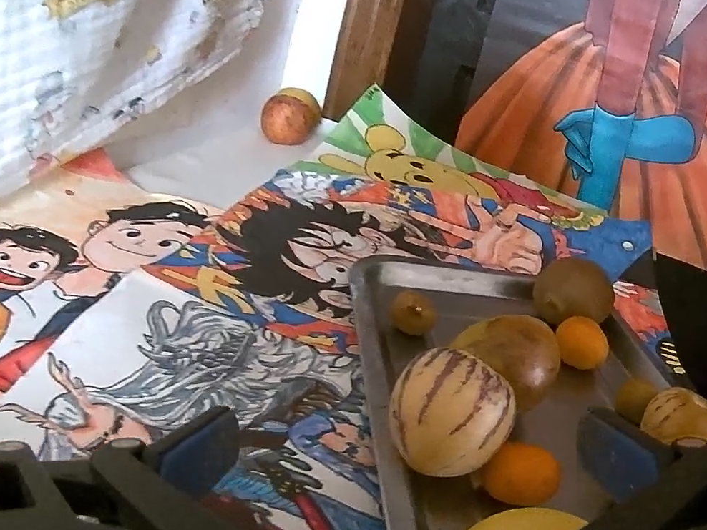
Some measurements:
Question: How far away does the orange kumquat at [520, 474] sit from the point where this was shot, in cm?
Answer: approx. 20.5 cm

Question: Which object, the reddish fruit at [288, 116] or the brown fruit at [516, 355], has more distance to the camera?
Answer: the reddish fruit

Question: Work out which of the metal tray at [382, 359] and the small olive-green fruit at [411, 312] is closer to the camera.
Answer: the metal tray

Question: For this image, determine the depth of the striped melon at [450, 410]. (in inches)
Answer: approx. 7.7 in

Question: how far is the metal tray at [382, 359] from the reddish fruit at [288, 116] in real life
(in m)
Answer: approx. 0.412 m

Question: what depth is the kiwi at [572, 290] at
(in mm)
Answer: approx. 349 mm

